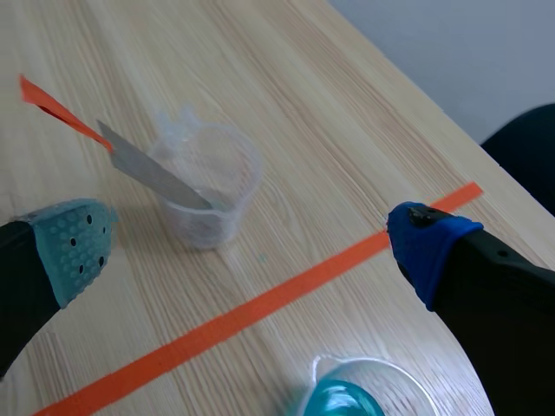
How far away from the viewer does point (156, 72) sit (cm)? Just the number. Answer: 44.5
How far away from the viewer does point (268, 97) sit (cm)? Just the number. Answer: 45.9
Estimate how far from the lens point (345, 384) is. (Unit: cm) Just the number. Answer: 25.9
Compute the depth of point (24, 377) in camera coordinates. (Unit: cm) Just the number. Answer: 25.0
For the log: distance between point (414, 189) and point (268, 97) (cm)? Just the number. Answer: 22.6
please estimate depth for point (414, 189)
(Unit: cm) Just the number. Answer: 42.3
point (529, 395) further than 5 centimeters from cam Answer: yes
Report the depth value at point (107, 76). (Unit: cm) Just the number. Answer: 42.4
